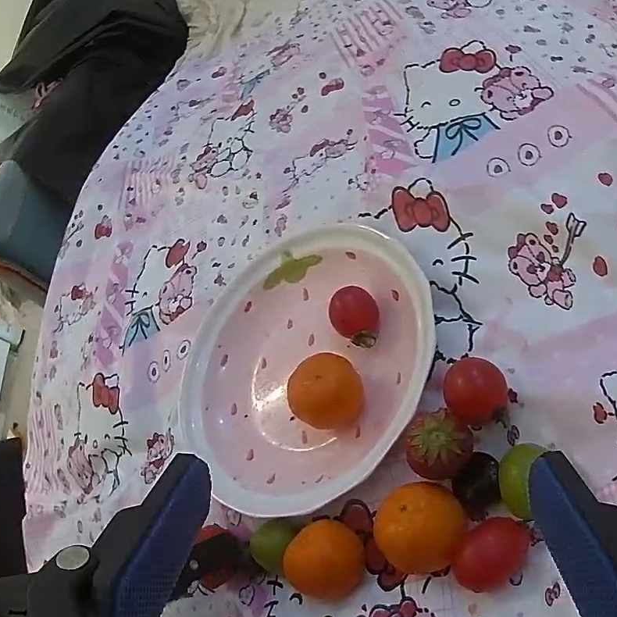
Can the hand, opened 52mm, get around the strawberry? Yes
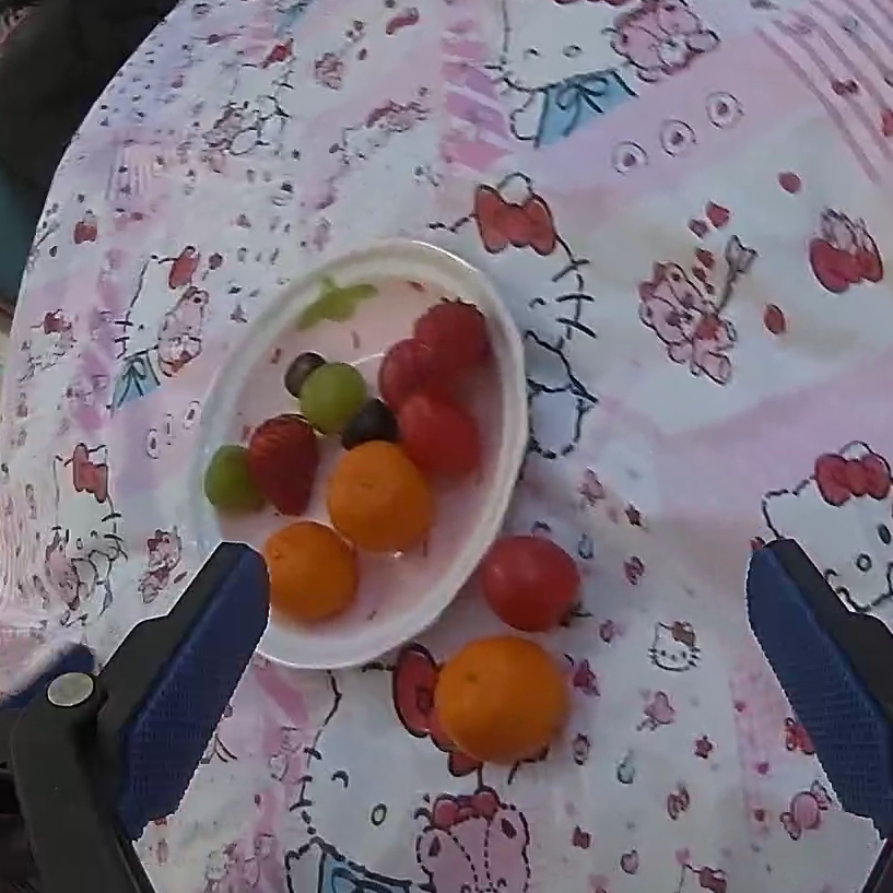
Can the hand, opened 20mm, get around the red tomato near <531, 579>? No
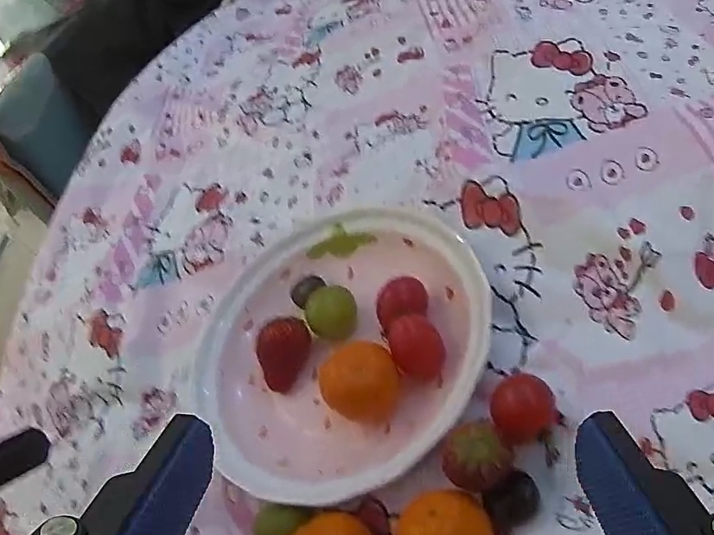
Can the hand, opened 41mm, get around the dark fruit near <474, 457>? Yes
